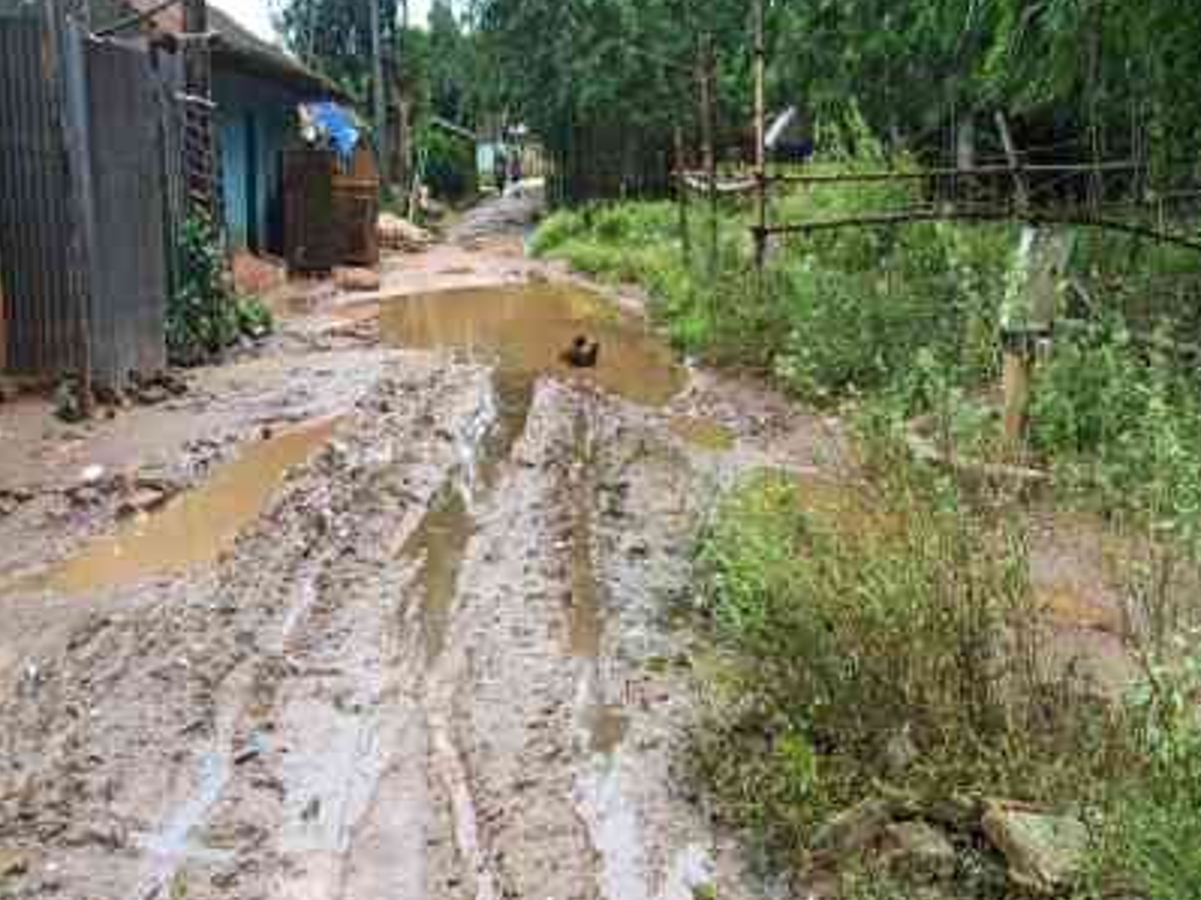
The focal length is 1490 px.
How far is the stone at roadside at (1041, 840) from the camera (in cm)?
345.9
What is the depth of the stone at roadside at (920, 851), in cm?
367.2
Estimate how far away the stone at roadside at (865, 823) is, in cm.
380.7
